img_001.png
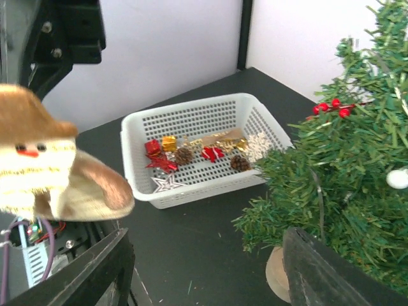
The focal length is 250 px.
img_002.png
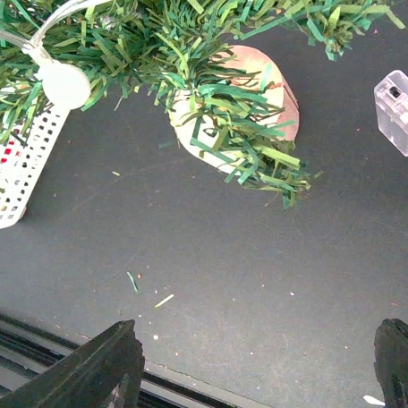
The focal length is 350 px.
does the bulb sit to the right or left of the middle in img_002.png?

Left.

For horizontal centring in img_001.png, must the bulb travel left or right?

Left.

